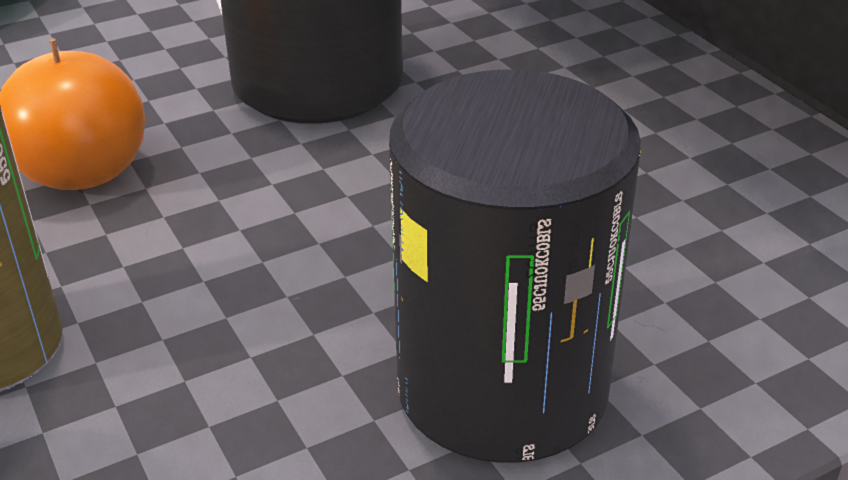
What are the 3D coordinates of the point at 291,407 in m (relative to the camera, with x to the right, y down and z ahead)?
(-0.046, 0.059, 0.382)

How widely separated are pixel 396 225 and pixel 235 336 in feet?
0.364

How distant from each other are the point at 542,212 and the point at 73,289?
0.223m

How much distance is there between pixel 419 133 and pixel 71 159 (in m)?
0.204

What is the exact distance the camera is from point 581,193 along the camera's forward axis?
297mm

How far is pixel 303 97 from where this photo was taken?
519 mm

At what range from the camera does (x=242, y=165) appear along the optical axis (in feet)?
1.657

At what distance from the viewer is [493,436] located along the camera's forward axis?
13.71 inches

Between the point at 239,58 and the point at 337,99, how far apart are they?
0.051 metres

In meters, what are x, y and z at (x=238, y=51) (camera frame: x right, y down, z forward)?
(-0.089, -0.090, 0.521)

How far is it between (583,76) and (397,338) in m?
0.256

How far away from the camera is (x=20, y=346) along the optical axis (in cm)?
38.0

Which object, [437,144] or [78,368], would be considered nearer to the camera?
[437,144]

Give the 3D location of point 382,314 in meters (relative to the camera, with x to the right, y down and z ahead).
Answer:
(-0.016, 0.029, 0.421)

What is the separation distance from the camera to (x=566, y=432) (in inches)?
13.93

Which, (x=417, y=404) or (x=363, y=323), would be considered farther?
(x=363, y=323)

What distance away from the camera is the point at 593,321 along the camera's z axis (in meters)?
0.330

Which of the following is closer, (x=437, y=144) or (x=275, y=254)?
(x=437, y=144)

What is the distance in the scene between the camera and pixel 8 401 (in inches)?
15.17

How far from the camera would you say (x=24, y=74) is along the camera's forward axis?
461 millimetres

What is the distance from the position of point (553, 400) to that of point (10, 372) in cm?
19.0

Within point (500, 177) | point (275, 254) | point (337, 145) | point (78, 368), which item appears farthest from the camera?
point (337, 145)

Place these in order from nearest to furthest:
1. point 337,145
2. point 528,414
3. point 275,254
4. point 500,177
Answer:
point 500,177 → point 528,414 → point 275,254 → point 337,145
